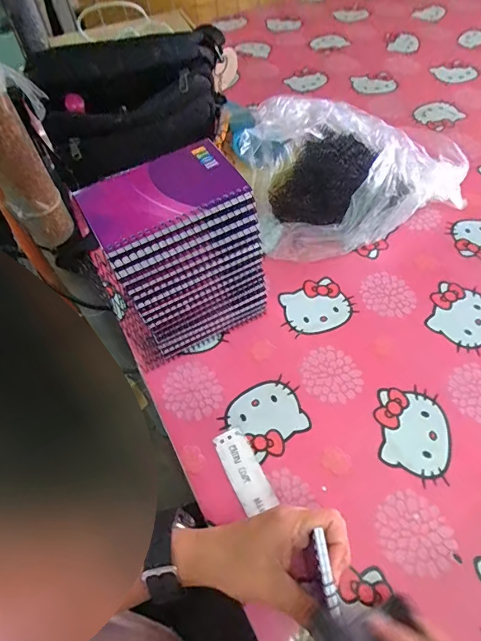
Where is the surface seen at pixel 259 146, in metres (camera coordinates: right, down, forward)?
(0.027, -0.240, 0.561)

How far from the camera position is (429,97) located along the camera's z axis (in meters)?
0.718

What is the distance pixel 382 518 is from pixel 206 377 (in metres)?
0.217

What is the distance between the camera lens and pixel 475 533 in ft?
1.152

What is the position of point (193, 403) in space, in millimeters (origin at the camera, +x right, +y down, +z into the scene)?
(-50, 88, 432)

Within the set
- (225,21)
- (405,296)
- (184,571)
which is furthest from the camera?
(225,21)

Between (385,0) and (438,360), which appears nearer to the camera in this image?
(438,360)

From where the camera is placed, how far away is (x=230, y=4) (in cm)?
95.7

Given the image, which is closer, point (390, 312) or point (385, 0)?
point (390, 312)

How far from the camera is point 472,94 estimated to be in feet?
2.335

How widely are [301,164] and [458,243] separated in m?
0.231

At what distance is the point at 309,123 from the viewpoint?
593 millimetres

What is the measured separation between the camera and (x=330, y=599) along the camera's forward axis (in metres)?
0.264

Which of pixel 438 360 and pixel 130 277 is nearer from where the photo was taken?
pixel 130 277

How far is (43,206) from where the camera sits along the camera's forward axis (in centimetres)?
50.2

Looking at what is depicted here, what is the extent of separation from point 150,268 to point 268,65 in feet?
2.188

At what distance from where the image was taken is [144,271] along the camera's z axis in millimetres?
338

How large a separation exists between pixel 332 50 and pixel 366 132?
14.15 inches

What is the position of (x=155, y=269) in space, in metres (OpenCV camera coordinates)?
(-0.072, -0.043, 0.342)

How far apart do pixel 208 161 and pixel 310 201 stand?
0.231m

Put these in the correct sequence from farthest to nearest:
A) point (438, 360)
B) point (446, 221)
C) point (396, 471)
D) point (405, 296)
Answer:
point (446, 221) → point (405, 296) → point (438, 360) → point (396, 471)

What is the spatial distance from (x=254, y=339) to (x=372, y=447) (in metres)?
0.168

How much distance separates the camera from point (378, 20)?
0.882 meters
